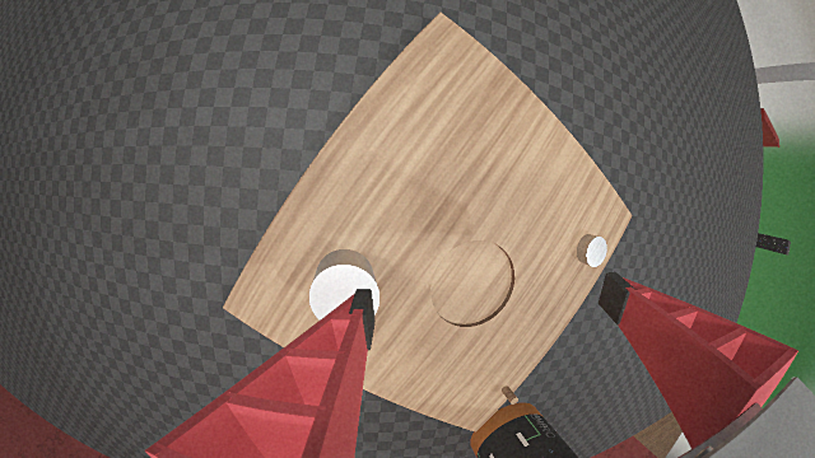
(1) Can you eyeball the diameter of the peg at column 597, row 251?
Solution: 1.9 centimeters
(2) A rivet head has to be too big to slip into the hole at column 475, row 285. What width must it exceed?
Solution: 5.0 centimeters
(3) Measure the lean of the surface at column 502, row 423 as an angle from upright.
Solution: 1 degree
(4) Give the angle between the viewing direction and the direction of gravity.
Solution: 14 degrees
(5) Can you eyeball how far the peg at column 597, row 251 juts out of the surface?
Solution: 1.0 centimeters
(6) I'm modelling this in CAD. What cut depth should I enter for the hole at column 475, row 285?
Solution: 0.4 centimeters
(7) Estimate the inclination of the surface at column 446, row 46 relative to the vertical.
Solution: 90 degrees
